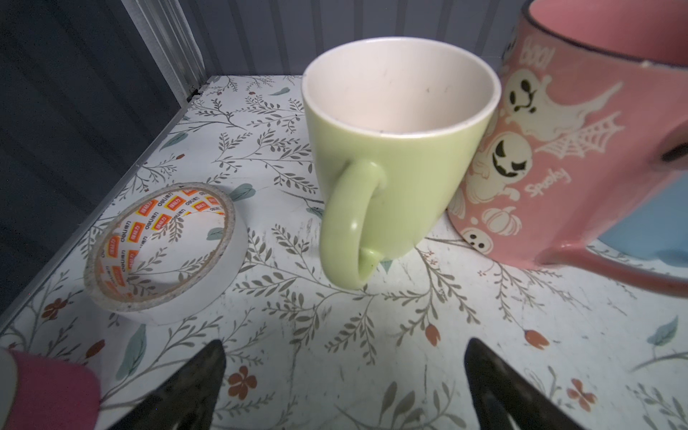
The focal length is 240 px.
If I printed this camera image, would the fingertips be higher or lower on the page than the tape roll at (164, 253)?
lower
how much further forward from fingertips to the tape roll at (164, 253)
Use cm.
~8.7 cm
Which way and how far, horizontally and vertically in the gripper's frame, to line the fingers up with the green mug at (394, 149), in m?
0.018 m to the right, 0.070 m up
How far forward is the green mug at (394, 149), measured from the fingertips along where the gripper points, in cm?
~1.9 cm
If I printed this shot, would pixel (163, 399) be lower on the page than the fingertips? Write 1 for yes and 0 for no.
1
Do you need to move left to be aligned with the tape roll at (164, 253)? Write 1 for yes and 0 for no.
1
